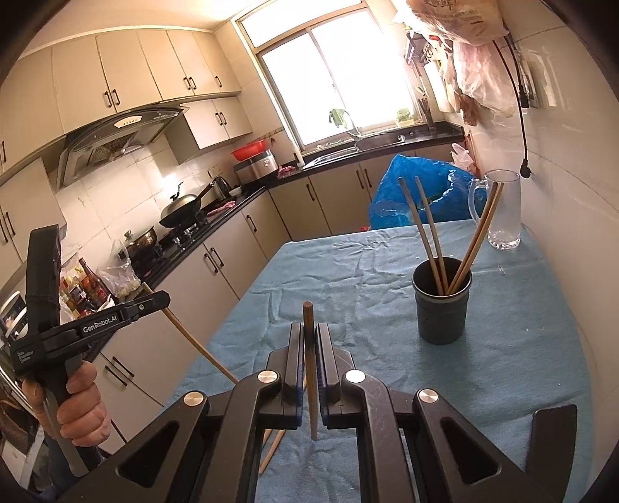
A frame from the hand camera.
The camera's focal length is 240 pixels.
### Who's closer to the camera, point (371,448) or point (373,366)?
The closer one is point (371,448).

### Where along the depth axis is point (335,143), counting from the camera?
The depth is 191.0 cm.

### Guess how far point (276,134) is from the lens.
Estimated at 197.1 cm.

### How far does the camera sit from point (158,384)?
It's about 85.9 cm away.

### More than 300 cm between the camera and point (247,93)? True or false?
False

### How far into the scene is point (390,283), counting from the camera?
Somewhere near 44.1 cm.

